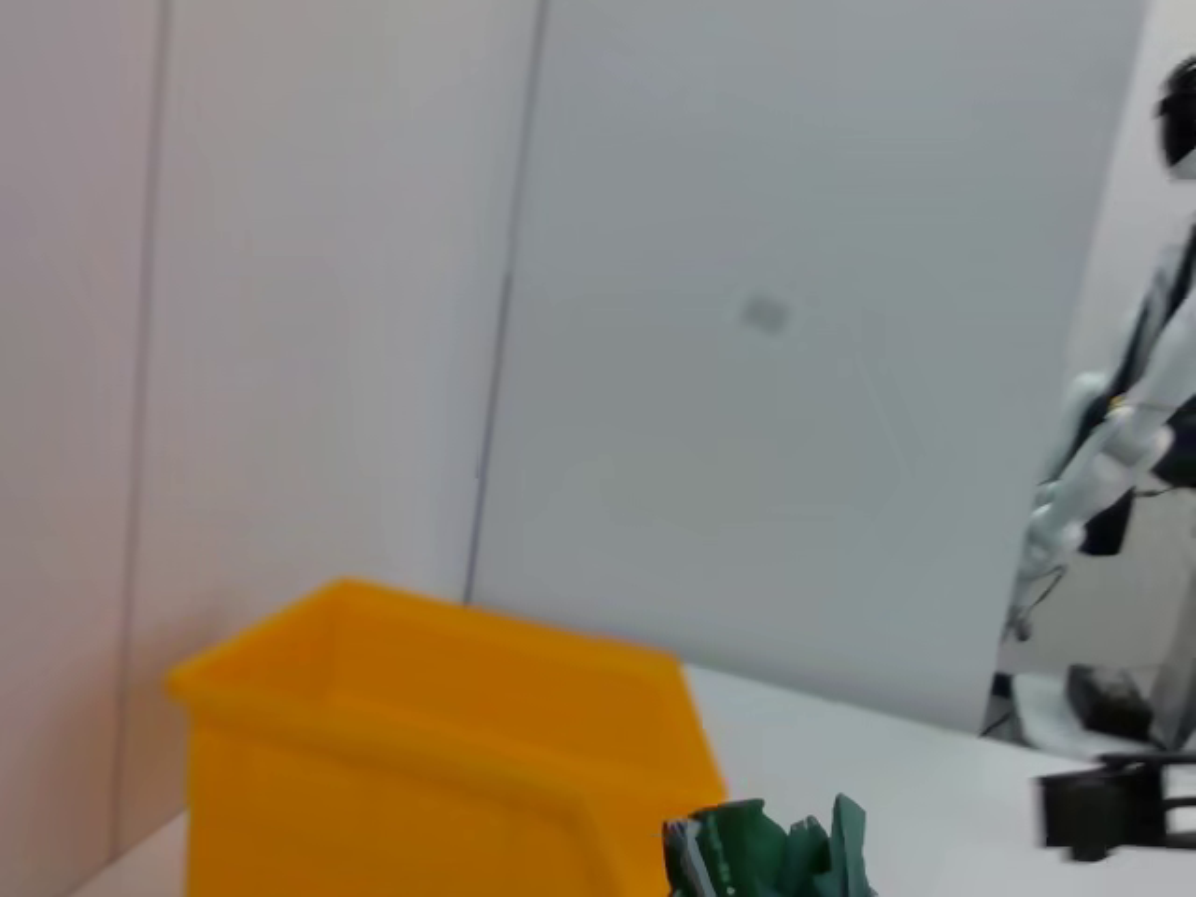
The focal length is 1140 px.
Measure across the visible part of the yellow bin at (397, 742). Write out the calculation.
Real span ≈ 22.8 cm
Opposite edges: (193, 740), (703, 740)
Apparent span = 703 - 193 = 510 px
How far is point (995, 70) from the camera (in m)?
0.745
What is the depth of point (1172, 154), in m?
1.872
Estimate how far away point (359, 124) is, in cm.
61.6
